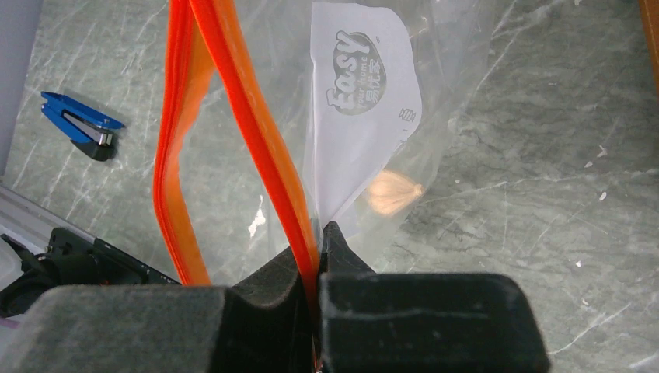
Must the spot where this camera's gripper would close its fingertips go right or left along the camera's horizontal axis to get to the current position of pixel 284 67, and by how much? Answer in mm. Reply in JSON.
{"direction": "left", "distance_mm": 56}

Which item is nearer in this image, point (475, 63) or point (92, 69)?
point (475, 63)

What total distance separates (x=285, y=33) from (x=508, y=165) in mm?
296

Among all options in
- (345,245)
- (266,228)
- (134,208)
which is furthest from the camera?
(134,208)

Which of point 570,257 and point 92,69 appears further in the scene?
point 92,69

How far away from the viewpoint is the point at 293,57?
1.333 feet

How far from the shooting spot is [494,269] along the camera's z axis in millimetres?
338

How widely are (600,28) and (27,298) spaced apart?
26.71 inches

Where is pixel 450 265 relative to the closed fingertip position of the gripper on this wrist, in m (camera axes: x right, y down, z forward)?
(0.126, 0.065, 0.203)

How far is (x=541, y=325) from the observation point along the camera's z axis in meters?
0.325

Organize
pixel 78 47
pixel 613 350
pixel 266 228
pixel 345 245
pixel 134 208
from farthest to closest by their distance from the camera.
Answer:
1. pixel 78 47
2. pixel 134 208
3. pixel 266 228
4. pixel 613 350
5. pixel 345 245

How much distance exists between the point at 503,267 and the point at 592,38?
23.3 cm

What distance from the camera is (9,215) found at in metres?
0.579

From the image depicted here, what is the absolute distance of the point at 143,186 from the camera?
485 millimetres

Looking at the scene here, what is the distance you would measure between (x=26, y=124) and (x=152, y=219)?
0.321 m

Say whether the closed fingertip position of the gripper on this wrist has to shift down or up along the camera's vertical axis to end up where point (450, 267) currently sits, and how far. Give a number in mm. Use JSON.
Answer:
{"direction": "down", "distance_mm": 68}

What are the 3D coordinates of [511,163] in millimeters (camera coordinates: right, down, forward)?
(175, -21, 334)

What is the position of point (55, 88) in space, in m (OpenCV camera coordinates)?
(-0.460, -0.158, 0.547)

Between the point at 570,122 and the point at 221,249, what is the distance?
1.377ft

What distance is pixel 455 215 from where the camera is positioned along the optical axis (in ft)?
1.152

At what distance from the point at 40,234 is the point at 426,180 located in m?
0.623

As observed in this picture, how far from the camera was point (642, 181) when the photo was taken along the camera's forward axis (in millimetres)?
300

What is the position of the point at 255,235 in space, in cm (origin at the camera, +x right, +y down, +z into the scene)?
(-10.1, 6.4, 42.6)

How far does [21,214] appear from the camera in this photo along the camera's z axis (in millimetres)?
569

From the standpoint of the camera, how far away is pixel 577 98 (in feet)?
1.039

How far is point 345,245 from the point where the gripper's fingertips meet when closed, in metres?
0.041

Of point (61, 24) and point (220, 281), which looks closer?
point (220, 281)
